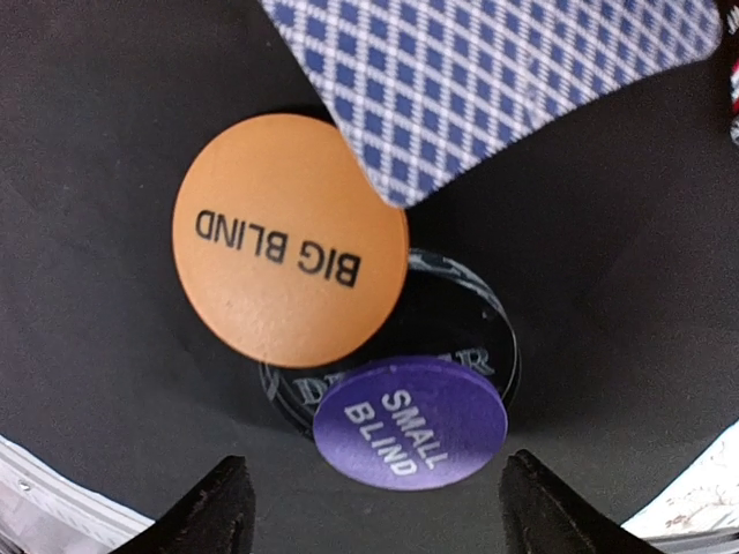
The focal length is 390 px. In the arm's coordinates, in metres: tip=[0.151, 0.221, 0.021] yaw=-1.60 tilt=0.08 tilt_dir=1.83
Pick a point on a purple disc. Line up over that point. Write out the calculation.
Purple disc: pixel (413, 421)
Where the gripper would land: (377, 471)
Gap right in the picture ≈ 0.008 m
Gap up in the picture ≈ 0.020 m
Picture right, in the arm's axes = (cos(yaw), sin(yaw)) = (cos(-1.60), sin(-1.60)) = (-0.029, -1.000)
Picture up, in the arm's axes = (-sin(yaw), cos(yaw)) = (1.000, -0.029)
Move = gap right × picture right + gap up × picture up = 0.008 × (-0.029, -1.000) + 0.020 × (1.000, -0.029) = (0.020, -0.009) m
Goal = tip + move = (0.151, 0.221) + (0.020, -0.009) = (0.171, 0.212) m
Length of the move = √(0.020² + (-0.009)²) = 0.022 m
Lined up before moving (within 0.02 m)? 0.022 ≥ 0.02, so no
